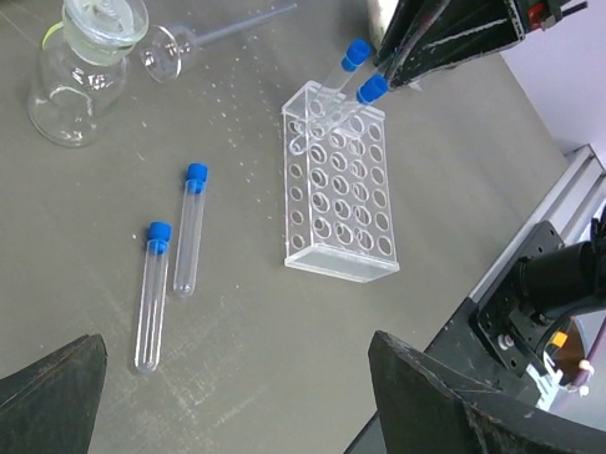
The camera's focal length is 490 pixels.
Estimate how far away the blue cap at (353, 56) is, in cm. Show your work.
Physical size ≈ 2.0 cm
Opposite edges: (343, 67), (366, 43)
Size in pixels = sqrt((366 - 343)^2 + (67 - 43)^2) = 33 px
Depth = focal length * physical size / size in pixels = 490 * 2.0 / 33 = 29.7 cm
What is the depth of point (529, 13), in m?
0.26
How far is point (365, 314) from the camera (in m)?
0.36
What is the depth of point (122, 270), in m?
0.28
